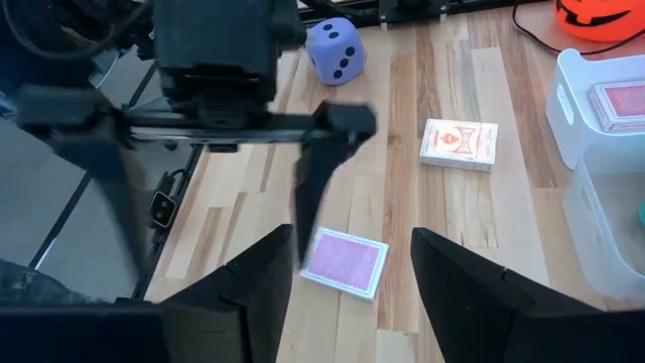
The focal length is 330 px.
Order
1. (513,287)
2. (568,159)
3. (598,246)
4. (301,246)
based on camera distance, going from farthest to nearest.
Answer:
(568,159), (598,246), (301,246), (513,287)

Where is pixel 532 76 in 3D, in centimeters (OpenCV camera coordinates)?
(31.5, -16.0, 48.7)

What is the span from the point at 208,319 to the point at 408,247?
37.5 cm

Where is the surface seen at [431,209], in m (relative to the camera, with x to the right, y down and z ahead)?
(0.138, 0.033, 0.415)

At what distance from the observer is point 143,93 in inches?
89.57

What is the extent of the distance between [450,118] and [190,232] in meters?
0.42

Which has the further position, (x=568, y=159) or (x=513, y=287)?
(x=568, y=159)

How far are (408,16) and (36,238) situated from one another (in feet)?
7.14

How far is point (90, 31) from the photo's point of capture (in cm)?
135.6

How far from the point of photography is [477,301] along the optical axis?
69 mm

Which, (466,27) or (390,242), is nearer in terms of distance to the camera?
(390,242)

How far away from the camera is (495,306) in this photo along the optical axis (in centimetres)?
6.3

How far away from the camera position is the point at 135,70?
2459mm

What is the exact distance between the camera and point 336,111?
0.19 m

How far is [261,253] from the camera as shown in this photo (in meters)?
0.08

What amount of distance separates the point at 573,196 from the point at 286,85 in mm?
472

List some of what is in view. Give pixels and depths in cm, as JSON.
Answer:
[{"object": "pink-backed card pack", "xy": [346, 261], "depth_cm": 38.9}]

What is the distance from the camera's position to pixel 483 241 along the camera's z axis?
1.241ft
